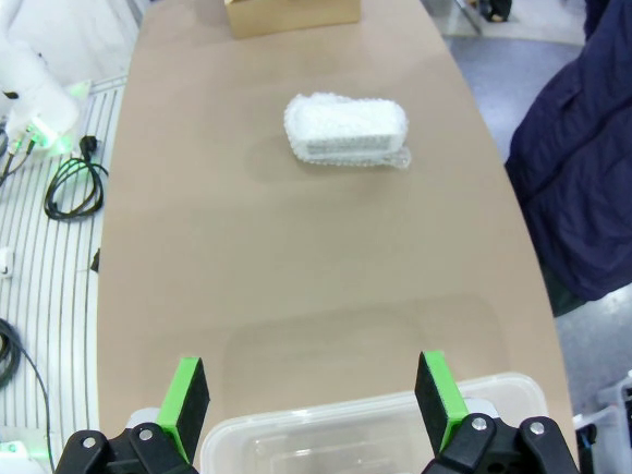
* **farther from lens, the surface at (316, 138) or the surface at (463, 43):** The surface at (463, 43).
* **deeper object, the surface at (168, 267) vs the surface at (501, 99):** The surface at (501, 99).
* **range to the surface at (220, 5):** 29.0 inches.
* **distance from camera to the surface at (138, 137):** 23.4 inches.
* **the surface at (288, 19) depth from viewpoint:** 25.7 inches.
